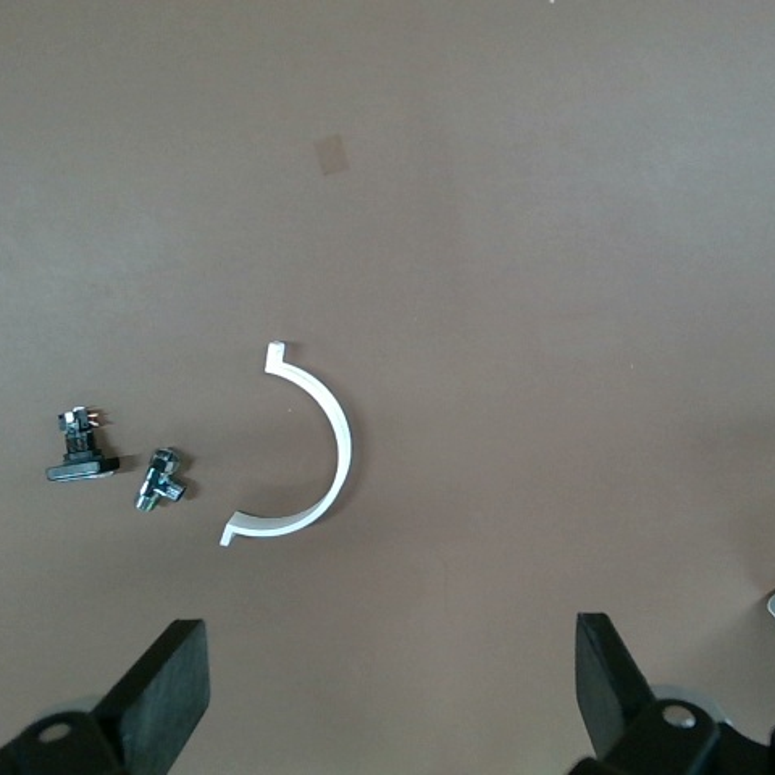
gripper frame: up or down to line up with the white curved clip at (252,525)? Down.
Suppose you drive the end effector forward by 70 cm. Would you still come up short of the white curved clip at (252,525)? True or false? False.
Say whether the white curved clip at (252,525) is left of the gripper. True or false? True.
